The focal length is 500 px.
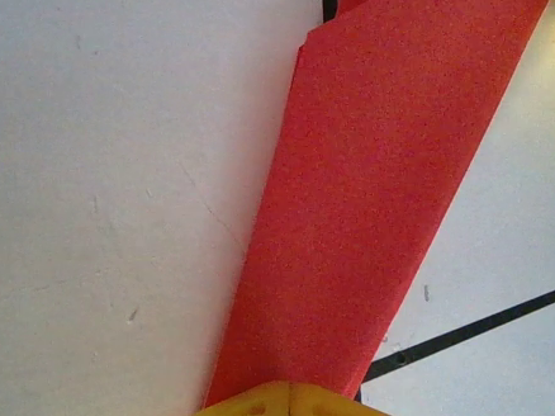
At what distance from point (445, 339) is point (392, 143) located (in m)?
0.05

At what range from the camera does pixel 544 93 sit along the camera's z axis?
14.6 cm

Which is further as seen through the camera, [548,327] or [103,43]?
[548,327]

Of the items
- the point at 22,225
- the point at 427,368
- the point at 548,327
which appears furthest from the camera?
the point at 548,327

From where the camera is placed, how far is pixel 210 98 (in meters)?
0.09

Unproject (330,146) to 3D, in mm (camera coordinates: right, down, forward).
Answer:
(10, -12, 97)

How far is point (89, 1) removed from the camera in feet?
0.24

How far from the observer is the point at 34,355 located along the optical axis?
0.07 m

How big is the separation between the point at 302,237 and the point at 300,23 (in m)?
0.04

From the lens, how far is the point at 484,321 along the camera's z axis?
13.2cm

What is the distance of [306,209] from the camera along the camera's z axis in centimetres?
9.4

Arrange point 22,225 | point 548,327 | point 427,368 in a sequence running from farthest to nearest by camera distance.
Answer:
1. point 548,327
2. point 427,368
3. point 22,225

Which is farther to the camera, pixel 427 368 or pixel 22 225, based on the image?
pixel 427 368

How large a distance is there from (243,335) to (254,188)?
0.086ft

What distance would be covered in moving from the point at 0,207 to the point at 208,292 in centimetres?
3.5

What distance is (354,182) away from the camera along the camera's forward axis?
0.10 m

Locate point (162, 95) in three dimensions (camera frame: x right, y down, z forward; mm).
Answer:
(-18, -18, 80)

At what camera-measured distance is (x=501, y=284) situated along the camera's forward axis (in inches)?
5.36

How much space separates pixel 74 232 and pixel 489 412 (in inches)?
4.71

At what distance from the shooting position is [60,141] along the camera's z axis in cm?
7.2

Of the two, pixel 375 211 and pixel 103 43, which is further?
pixel 375 211

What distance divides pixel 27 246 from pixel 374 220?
65 mm

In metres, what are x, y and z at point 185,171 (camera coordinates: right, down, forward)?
(-0.015, -0.006, 0.083)
